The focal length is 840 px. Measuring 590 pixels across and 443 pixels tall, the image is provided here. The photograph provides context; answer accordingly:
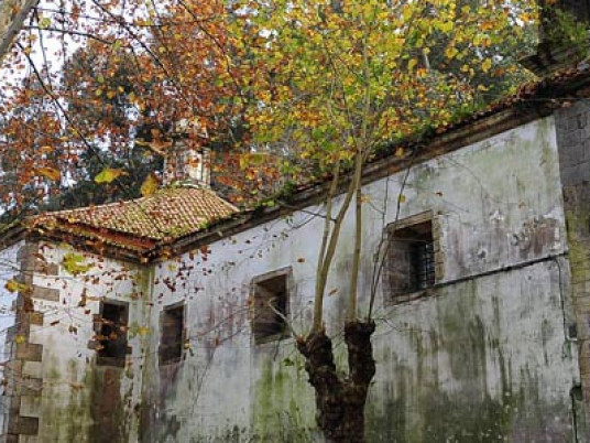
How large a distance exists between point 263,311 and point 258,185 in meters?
4.20

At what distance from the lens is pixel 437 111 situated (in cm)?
1420

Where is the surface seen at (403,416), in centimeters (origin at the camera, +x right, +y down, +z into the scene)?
(132, 237, 1015)

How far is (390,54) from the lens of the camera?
36.8 ft

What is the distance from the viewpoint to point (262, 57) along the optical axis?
1263cm

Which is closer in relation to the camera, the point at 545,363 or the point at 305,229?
the point at 545,363

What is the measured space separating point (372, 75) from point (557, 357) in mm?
5758

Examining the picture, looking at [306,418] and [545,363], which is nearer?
[545,363]

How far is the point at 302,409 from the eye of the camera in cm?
1167

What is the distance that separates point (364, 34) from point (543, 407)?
14.9 ft

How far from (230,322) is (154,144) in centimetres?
501

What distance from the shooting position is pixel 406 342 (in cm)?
1038

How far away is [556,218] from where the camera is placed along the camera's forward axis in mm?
9084

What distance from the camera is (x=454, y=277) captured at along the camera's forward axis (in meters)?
10.1

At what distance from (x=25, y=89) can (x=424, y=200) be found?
508 centimetres

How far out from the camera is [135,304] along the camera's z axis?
15.8 metres

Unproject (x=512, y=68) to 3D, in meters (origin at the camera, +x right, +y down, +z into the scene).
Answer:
(4.91, -3.44, 18.70)

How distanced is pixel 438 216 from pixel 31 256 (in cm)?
769

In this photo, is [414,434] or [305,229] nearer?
[414,434]

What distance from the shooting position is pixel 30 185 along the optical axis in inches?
814

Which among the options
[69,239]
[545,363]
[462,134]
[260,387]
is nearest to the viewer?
[545,363]

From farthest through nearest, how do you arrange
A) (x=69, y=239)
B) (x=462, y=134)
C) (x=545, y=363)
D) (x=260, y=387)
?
1. (x=69, y=239)
2. (x=260, y=387)
3. (x=462, y=134)
4. (x=545, y=363)

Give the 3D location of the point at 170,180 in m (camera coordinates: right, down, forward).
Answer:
(-2.94, -0.97, 19.80)
